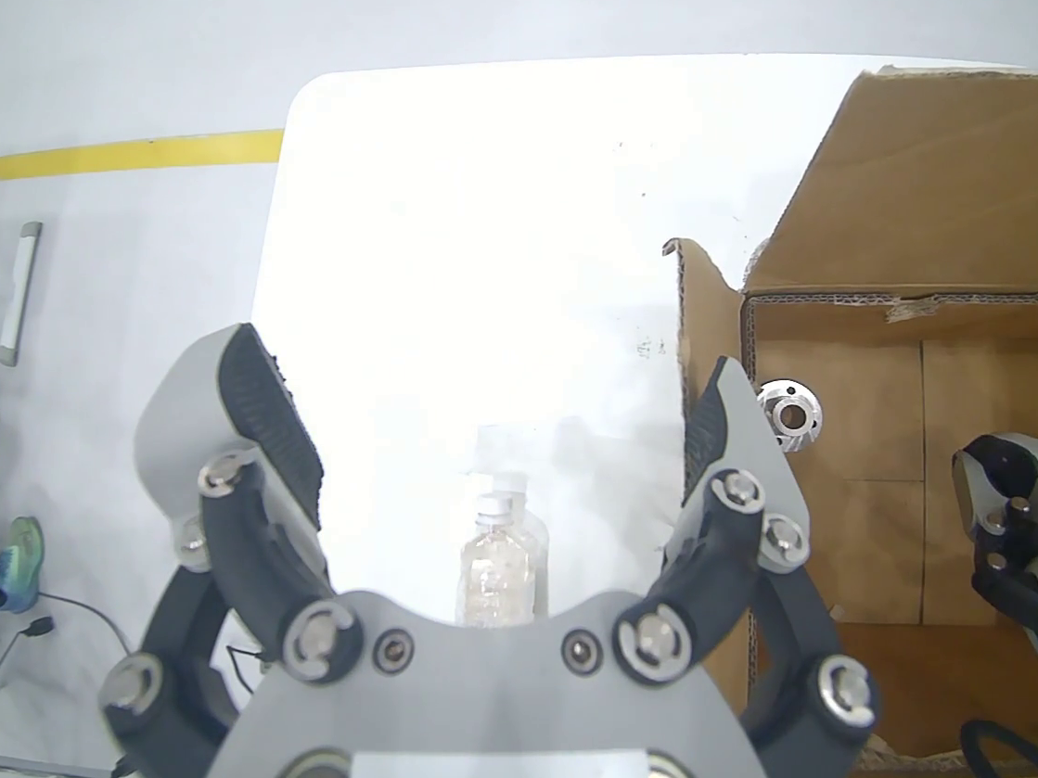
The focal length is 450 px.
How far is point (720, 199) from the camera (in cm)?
38.5
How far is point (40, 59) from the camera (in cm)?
150.0
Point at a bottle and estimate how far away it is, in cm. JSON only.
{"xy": [494, 560], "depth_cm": 36.2}
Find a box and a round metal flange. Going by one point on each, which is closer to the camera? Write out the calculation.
Box: at (928, 282), depth ≈ 20.6 cm
Round metal flange: at (791, 407), depth ≈ 34.5 cm
Comparison: 20.6 < 34.5
Closer: box
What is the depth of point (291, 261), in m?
0.47
